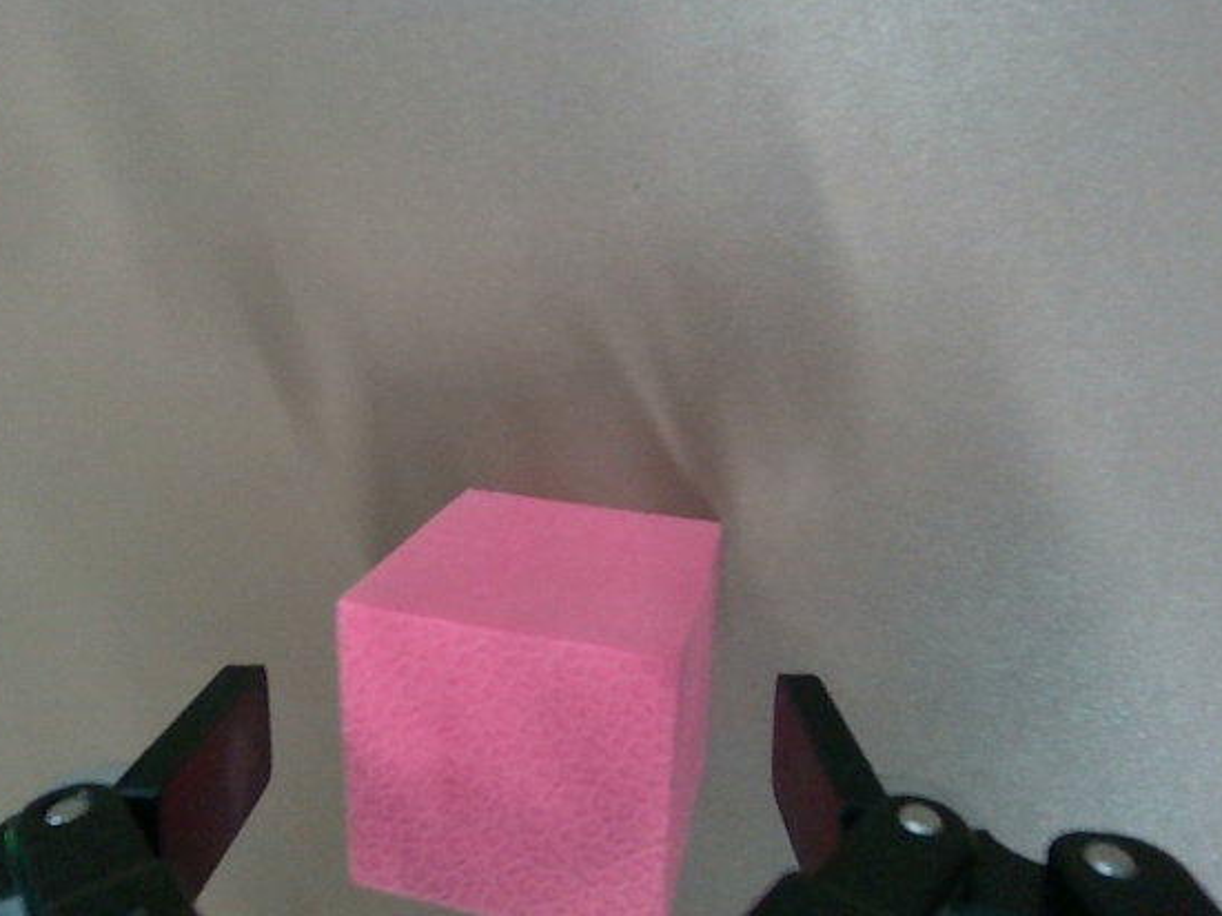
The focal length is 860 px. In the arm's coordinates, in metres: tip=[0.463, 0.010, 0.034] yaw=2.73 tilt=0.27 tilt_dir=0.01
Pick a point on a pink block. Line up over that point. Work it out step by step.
Pink block: at (528, 644)
Where the gripper would land: (523, 718)
Error right in the image ≈ 0.007 m
Error up in the image ≈ 0.024 m
Image right, in the arm's axes = (cos(yaw), sin(yaw)) = (cos(2.73), sin(2.73)) = (-0.916, 0.400)
Image up, in the arm's axes = (-sin(yaw), cos(yaw)) = (-0.400, -0.916)
Move = error right · image right + error up · image up = 0.007 · (-0.916, 0.400) + 0.024 · (-0.400, -0.916) = (-0.016, -0.019) m
Goal = tip + move = (0.463, 0.010) + (-0.016, -0.019) = (0.447, -0.009) m
Length of the move = √((-0.016)² + (-0.019)²) = 0.025 m
Already lined up (within 0.02 m)? 0.025 ≥ 0.02, so no
